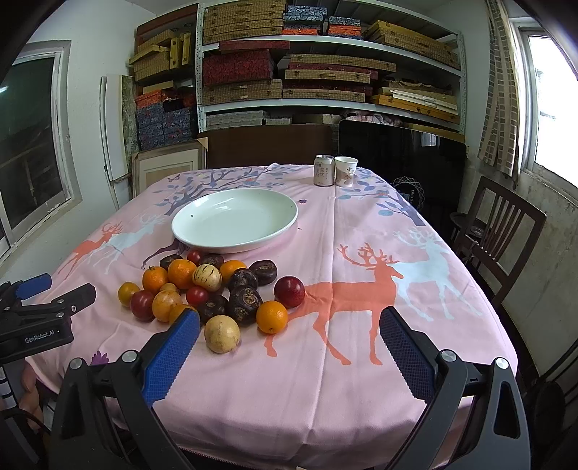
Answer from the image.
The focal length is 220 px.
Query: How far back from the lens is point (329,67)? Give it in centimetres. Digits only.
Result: 108.0
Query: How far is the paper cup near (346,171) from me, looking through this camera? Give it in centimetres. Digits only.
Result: 62.3
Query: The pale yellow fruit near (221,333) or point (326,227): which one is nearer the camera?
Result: pale yellow fruit near (221,333)
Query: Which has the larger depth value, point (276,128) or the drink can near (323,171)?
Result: point (276,128)
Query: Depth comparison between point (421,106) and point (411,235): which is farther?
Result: point (421,106)
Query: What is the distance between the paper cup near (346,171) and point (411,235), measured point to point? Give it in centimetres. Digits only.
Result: 30.8
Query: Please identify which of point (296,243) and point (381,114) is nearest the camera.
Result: point (296,243)
